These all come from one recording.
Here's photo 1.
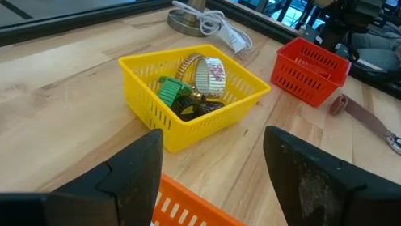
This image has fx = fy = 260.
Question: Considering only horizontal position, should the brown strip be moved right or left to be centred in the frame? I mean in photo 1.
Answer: left

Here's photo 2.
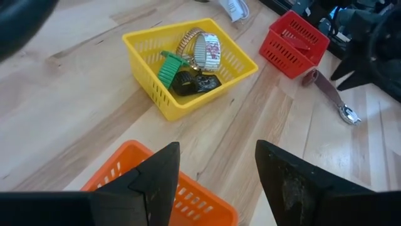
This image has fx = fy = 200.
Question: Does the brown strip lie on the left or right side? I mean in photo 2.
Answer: left

